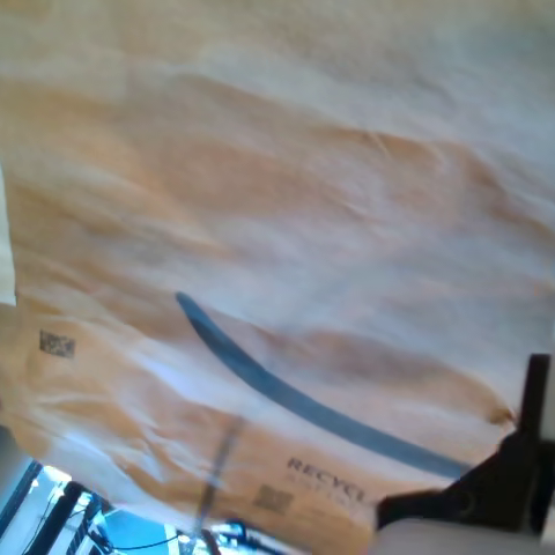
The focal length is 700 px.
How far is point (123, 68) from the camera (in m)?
0.26
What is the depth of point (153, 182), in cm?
29.6
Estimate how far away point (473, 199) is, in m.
0.26
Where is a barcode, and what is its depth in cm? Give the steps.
Pixel: (273, 500)
Opposite edges: (257, 494), (290, 505)
Size in the image = √((290 − 257)² + (505 − 494)²) = 35 px
Real size ≈ 2.3 cm
Depth = focal length × real size ÷ size in the image = 700 × 2.3 ÷ 35 = 46.0 cm
